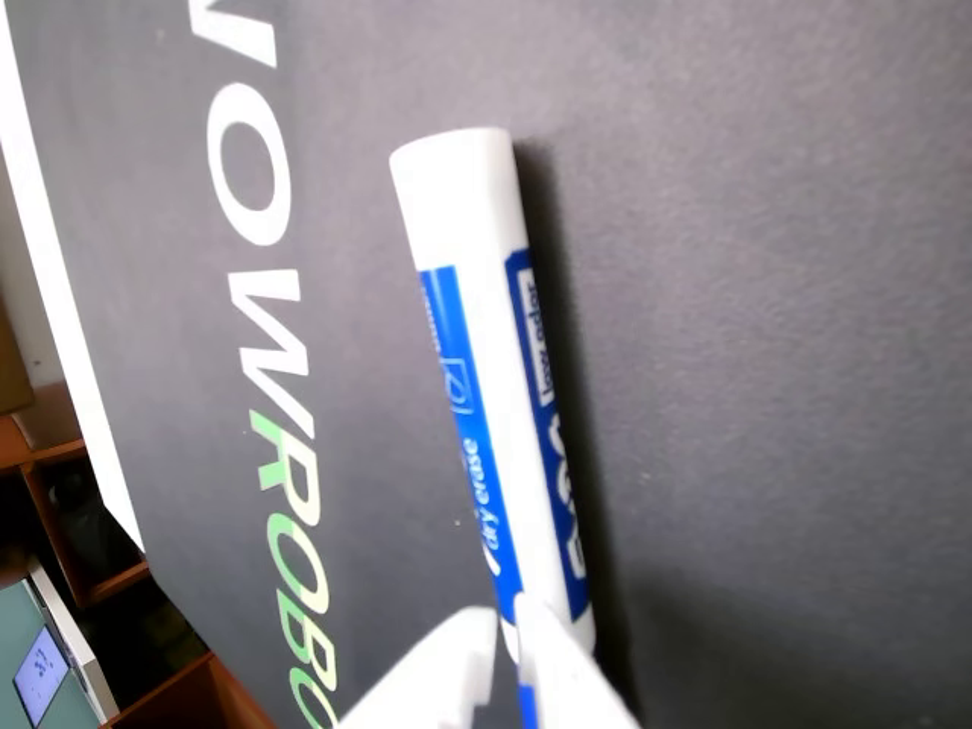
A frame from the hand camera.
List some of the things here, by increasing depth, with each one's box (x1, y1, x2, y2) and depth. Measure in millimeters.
1. blue and white marker: [390, 128, 595, 661]; 76 mm
2. wooden shelf: [20, 463, 88, 606]; 1374 mm
3. wooden shelf: [84, 559, 149, 606]; 1410 mm

